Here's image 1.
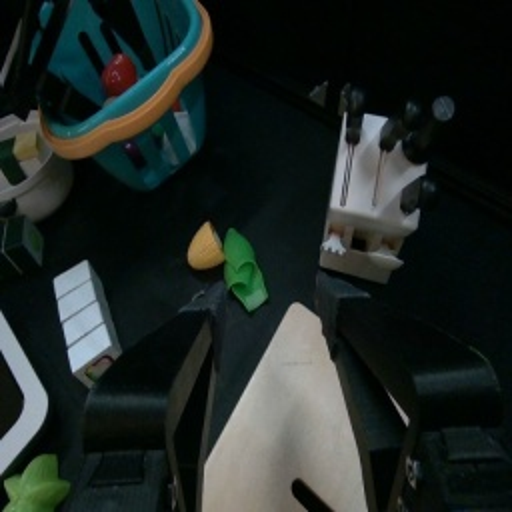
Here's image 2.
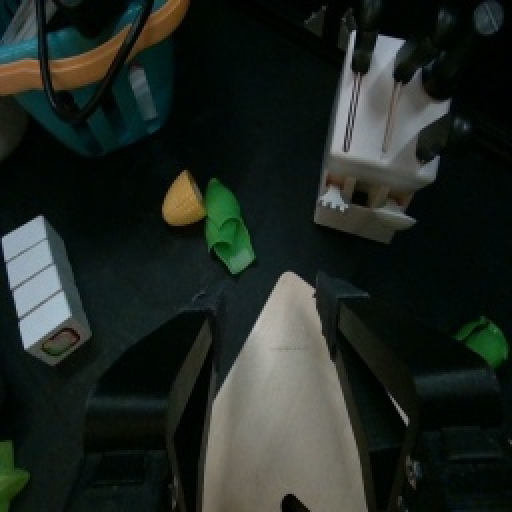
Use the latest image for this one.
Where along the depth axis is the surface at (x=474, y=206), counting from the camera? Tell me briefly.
315 mm or so.
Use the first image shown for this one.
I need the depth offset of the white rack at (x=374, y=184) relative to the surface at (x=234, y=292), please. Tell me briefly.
Something like -80 mm.
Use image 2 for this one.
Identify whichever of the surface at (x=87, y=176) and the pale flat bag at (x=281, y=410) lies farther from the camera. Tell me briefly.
It would be the surface at (x=87, y=176).
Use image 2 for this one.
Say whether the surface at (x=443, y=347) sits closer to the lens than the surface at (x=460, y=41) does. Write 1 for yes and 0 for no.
1
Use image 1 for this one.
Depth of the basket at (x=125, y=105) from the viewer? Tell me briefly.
274 mm, roughly.
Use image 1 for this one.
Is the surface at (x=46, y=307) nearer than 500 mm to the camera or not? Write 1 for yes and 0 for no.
1
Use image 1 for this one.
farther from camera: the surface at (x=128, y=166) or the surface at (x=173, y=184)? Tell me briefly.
the surface at (x=173, y=184)
